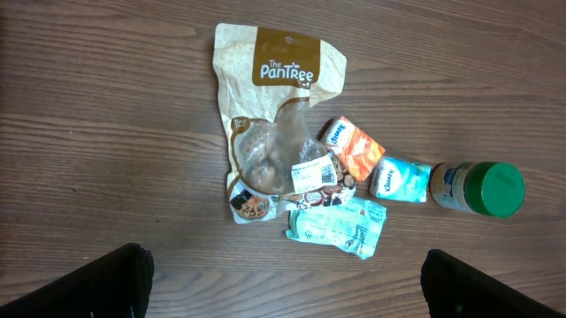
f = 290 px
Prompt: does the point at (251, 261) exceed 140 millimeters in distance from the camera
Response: Yes

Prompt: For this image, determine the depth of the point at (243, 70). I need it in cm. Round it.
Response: 29 centimeters

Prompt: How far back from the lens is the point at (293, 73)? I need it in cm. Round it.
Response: 29 centimeters

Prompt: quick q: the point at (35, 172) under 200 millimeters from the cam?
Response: No

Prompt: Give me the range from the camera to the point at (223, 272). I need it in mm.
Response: 341 millimeters

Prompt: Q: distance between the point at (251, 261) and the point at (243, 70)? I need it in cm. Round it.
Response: 22 centimeters

